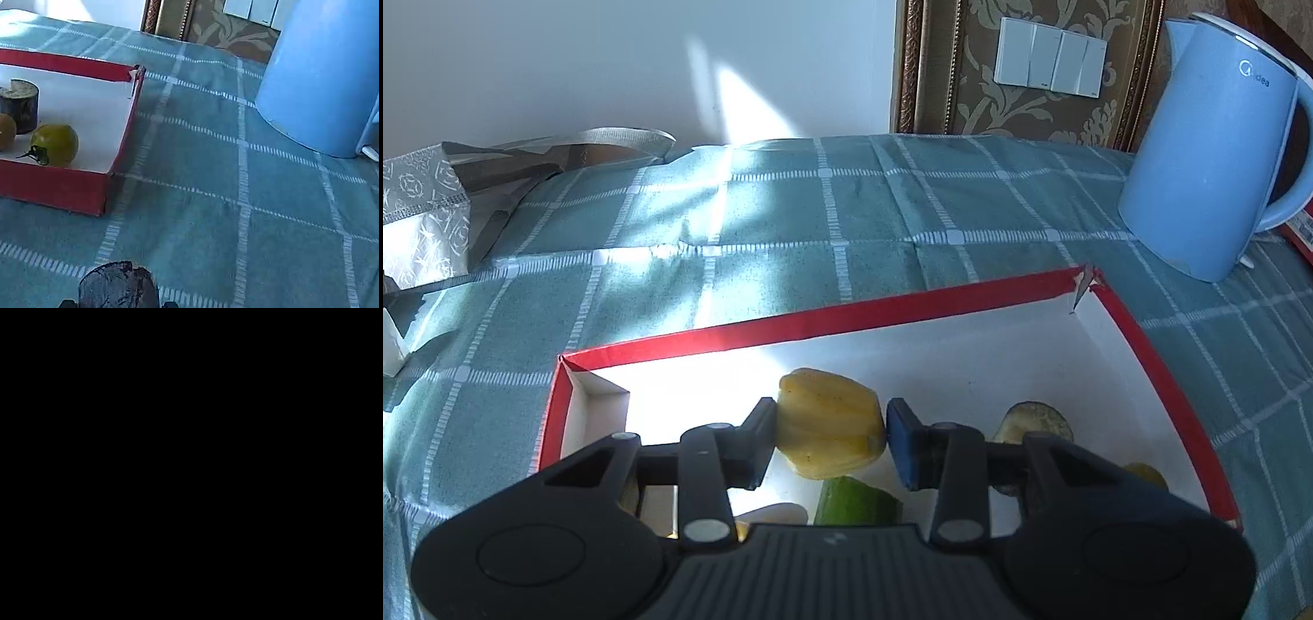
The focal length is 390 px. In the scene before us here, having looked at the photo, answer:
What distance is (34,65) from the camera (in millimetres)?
390

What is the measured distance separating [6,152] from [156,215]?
0.127 m

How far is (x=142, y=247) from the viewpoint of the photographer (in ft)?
0.818

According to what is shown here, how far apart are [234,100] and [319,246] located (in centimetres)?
23.7

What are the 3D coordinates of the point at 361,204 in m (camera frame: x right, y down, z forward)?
(0.173, 0.044, 0.371)

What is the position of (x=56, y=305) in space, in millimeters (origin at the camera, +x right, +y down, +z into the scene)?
(-71, 81, 196)

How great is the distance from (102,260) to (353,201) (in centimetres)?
25.9

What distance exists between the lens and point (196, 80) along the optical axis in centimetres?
51.0

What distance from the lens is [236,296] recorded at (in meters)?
0.236

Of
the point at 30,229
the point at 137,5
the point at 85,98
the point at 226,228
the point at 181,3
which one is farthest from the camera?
the point at 137,5

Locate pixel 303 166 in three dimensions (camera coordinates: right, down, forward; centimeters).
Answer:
(11.8, 1.0, 40.0)

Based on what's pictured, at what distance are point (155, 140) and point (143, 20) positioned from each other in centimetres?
39.7

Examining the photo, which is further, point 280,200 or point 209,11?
point 209,11

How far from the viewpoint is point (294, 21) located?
43.7 cm

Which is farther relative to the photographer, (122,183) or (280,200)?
(280,200)

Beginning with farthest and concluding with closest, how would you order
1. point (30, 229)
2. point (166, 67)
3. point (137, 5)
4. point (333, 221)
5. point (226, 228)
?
point (137, 5)
point (166, 67)
point (333, 221)
point (226, 228)
point (30, 229)

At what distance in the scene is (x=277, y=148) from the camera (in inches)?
16.29

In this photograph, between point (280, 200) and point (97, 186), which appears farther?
point (280, 200)

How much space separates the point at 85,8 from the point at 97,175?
641mm

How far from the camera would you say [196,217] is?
0.288m

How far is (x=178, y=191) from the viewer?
307 millimetres

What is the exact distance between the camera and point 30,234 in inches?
9.15

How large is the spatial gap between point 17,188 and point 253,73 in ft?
1.403
